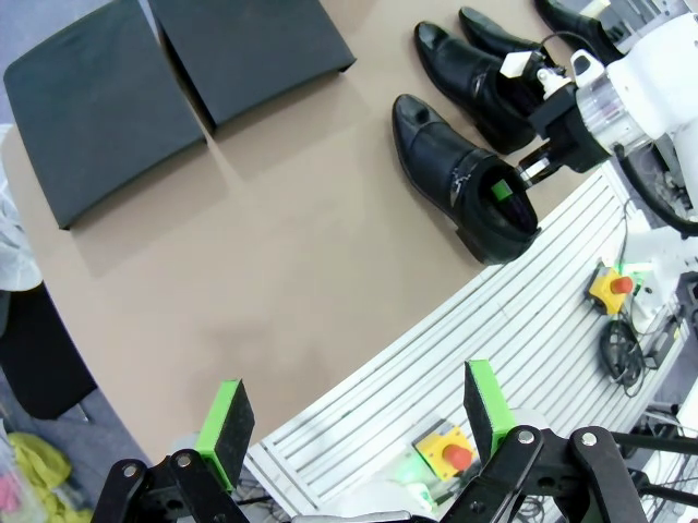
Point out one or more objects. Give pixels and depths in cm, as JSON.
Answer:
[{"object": "ribbed white rail", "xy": [491, 338], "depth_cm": 70.0}, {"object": "stand", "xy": [164, 75], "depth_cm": 40.6}]

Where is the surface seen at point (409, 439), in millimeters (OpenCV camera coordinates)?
(96, 297, 639)

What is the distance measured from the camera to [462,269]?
0.553m

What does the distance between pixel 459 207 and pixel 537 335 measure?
15.88 inches

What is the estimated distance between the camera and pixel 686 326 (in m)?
0.843

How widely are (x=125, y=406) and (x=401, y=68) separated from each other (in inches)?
25.20

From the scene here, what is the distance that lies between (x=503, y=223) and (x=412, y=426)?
38.6 cm

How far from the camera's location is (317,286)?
50.3 cm

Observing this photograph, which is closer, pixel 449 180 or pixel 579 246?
pixel 449 180

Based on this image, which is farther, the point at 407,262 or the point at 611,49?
the point at 611,49

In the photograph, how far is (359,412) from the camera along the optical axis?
629 mm

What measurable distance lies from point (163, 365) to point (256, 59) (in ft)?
1.327

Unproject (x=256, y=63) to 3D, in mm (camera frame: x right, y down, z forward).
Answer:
(-124, -261, 448)

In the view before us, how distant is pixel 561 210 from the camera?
0.781 metres

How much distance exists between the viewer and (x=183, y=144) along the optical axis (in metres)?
0.422

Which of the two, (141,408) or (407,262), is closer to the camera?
(141,408)

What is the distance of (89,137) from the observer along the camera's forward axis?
1.252 ft

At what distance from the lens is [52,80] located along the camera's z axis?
354 mm
